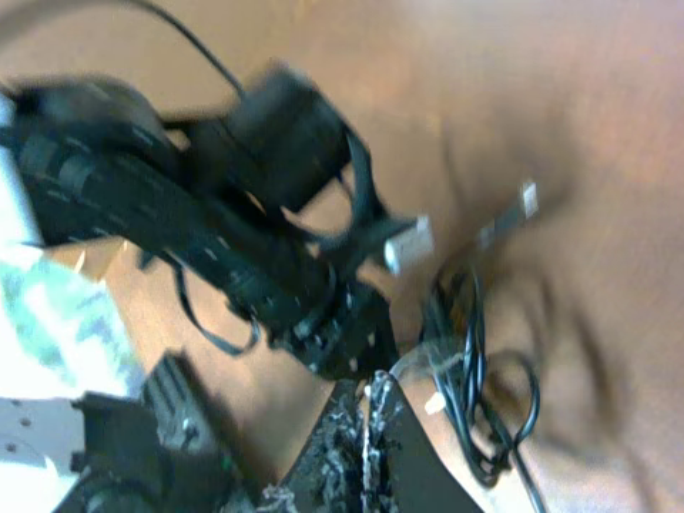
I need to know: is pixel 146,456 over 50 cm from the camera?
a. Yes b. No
b. No

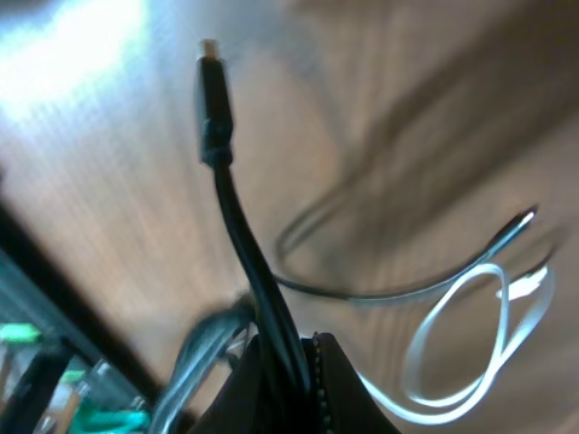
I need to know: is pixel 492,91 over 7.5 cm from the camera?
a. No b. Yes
b. Yes

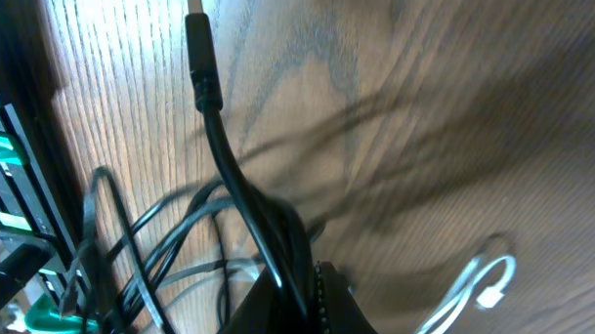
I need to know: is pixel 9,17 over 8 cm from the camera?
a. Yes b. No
a. Yes

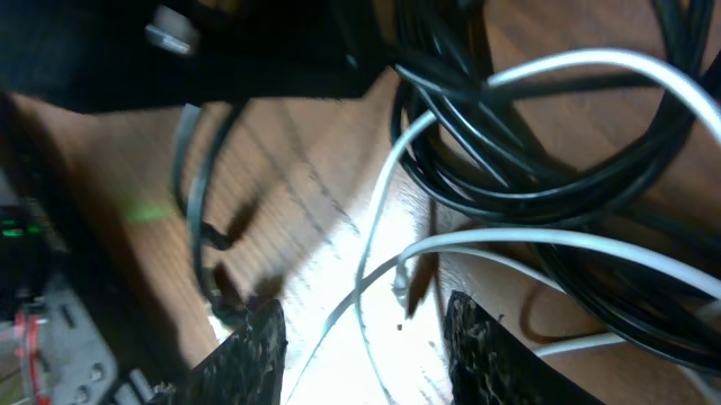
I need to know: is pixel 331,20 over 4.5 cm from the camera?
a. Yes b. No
a. Yes

